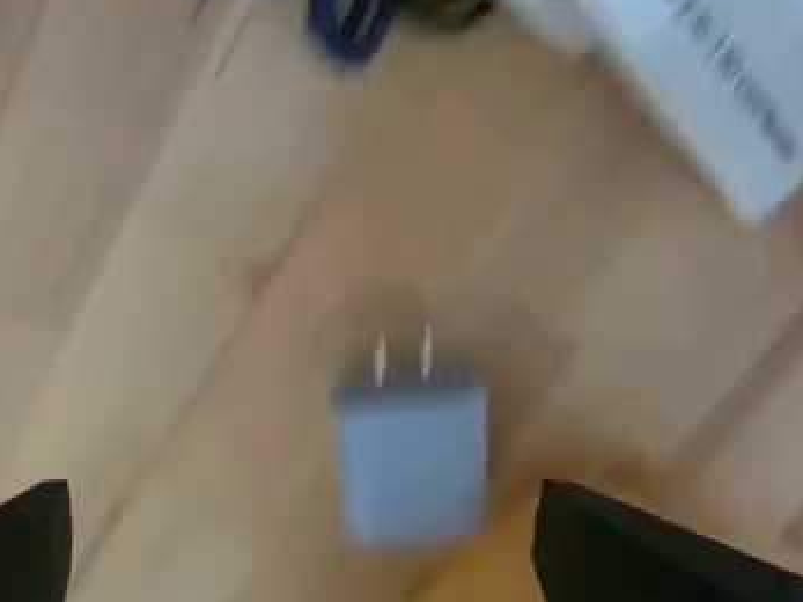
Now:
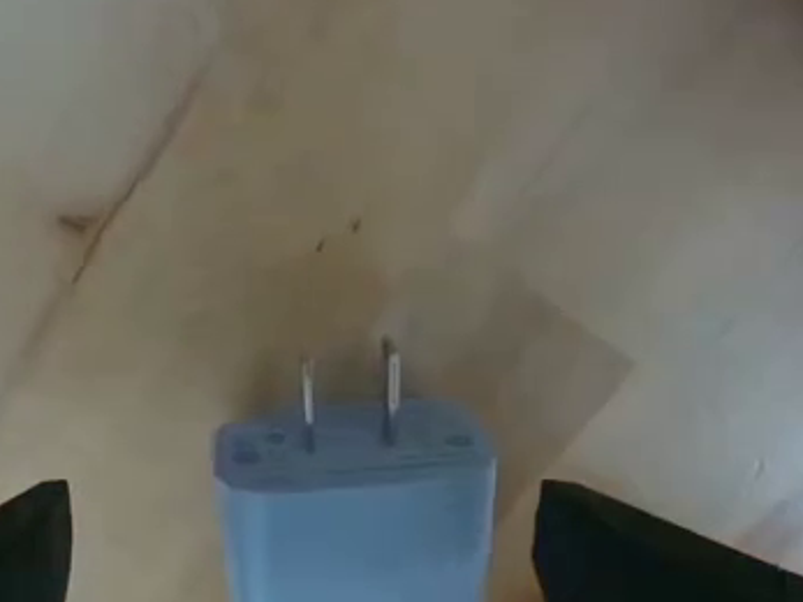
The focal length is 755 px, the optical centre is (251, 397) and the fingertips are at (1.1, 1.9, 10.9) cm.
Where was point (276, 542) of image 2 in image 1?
[367, 440]
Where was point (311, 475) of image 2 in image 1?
[384, 403]
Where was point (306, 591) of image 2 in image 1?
[382, 476]
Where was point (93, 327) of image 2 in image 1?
[265, 327]
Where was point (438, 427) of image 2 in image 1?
[456, 379]
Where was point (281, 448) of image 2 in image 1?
[369, 393]
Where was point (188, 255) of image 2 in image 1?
[317, 287]
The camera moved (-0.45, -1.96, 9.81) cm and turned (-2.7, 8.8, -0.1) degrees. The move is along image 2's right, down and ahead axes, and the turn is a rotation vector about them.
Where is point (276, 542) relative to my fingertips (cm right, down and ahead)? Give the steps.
In image 1: (367, 440)
Lens distortion: small
Without the rotation = (367, 440) rotated by (2.7, -8.8, 0.1) degrees = (250, 404)
Parallax in y = 404 - 542 = -138 px
Pixels from centre = 404 - 397 = 7 px
Depth = (focal length * move down - pixels from centre * move ahead) / parallax = (755 * (-1.96) - 7 * 9.81) / (-138) = (-1479.8 - 68.67) / (-138) = -1548.47 / (-138) = 11.2 cm
Right of the camera = (x - centre x) * depth / focal length = (276 - 251) * 11.2 / 755 = 0.4 cm
Down from the camera = (y - centre y) * depth / focal length = (542 - 397) * 11.2 / 755 = 2.2 cm
From the fingertips = (right, down, depth) - fingertips = (0.4, 2.2, 11.2) - (1.1, 1.9, 10.9) = (-0.7, 0.3, 0.3) cm
Would closing now pinch that exact spot? yes
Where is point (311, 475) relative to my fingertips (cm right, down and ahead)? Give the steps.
In image 1: (384, 403)
Lens distortion: small
Without the rotation = (384, 403) rotated by (2.7, -8.8, 0.1) degrees = (267, 368)
Parallax in y = 368 - 475 = -107 px
Pixels from centre = 368 - 397 = -29 px
Depth = (focal length * move down - pixels from centre * move ahead) / parallax = (755 * (-1.96) - (-29) * 9.81) / (-107) = (-1479.8 - (-284.49)) / (-107) = -1195.31 / (-107) = 11.2 cm
Right of the camera = (x - centre x) * depth / focal length = (311 - 251) * 11.2 / 755 = 0.9 cm
Down from the camera = (y - centre y) * depth / focal length = (475 - 397) * 11.2 / 755 = 1.2 cm
From the fingertips = (right, down, depth) - fingertips = (0.9, 1.2, 11.2) - (1.1, 1.9, 10.9) = (-0.2, -0.7, 0.3) cm
Would closing now pinch that exact spot? maybe
